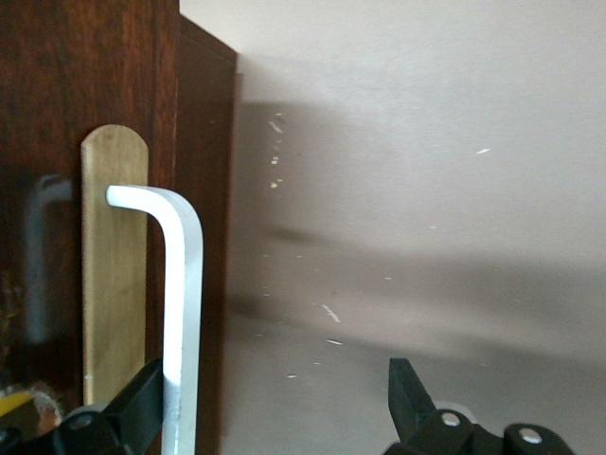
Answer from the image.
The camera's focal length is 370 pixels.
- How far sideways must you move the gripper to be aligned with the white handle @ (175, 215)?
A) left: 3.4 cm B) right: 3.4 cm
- A
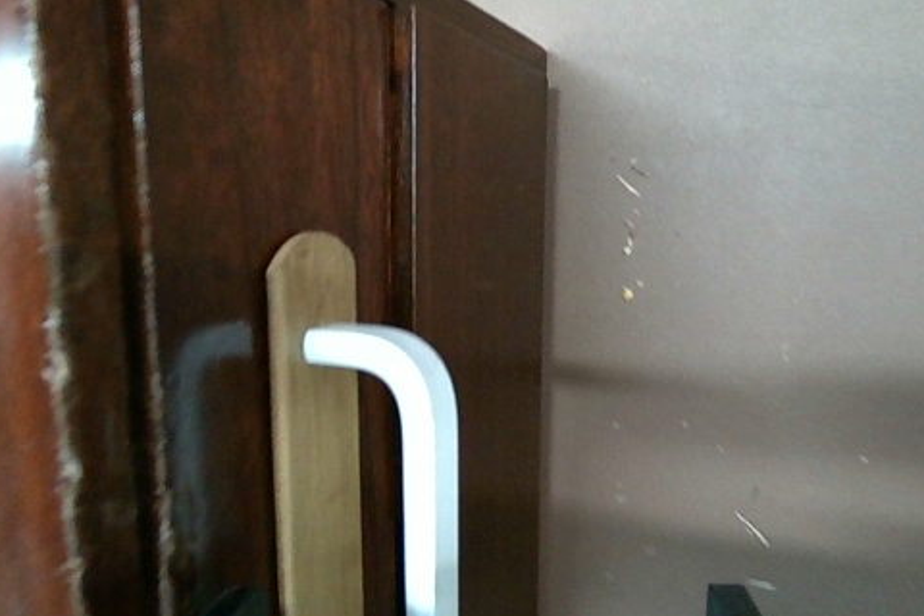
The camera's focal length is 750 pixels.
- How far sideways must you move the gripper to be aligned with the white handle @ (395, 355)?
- Left: 1.8 cm.
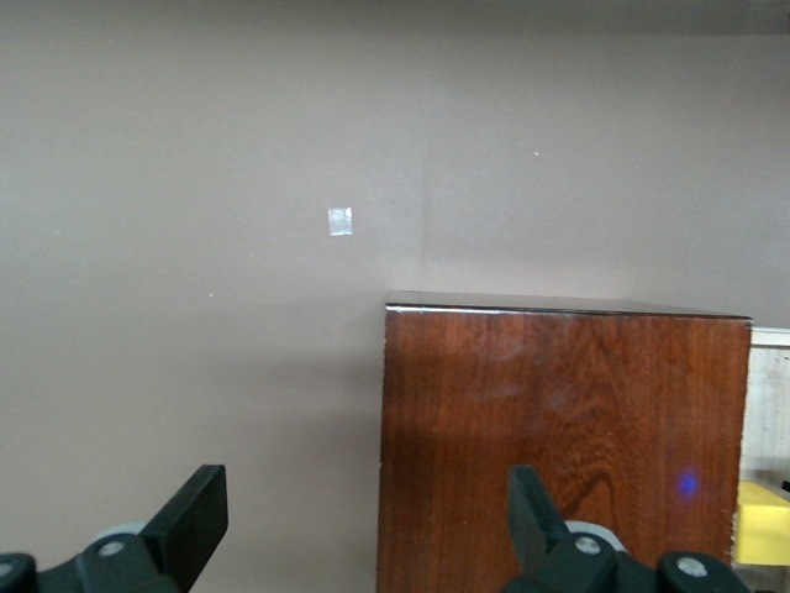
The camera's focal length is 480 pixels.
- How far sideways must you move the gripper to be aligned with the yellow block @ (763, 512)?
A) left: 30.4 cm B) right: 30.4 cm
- B
